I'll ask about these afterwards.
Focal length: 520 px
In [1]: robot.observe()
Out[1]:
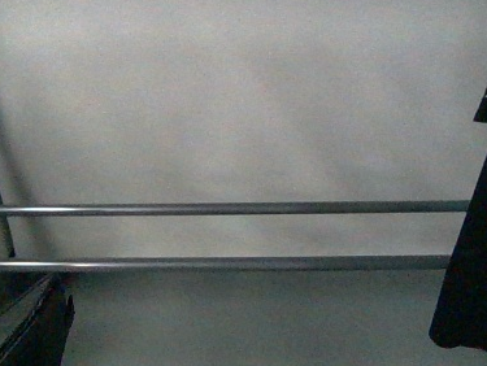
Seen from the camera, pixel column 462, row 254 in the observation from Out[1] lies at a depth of 818 mm.
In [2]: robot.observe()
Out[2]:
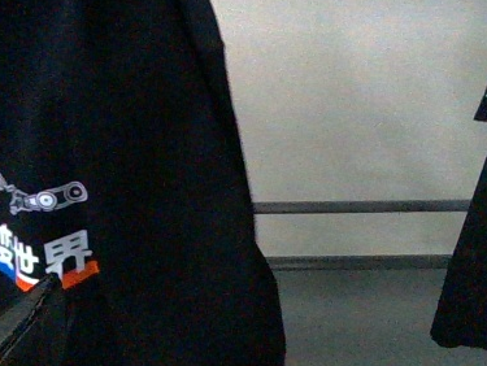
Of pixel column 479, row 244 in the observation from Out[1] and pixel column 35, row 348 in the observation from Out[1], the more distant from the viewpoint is pixel column 479, row 244 in the observation from Out[1].
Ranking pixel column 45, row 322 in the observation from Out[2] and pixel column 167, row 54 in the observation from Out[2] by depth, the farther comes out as pixel column 167, row 54 in the observation from Out[2].
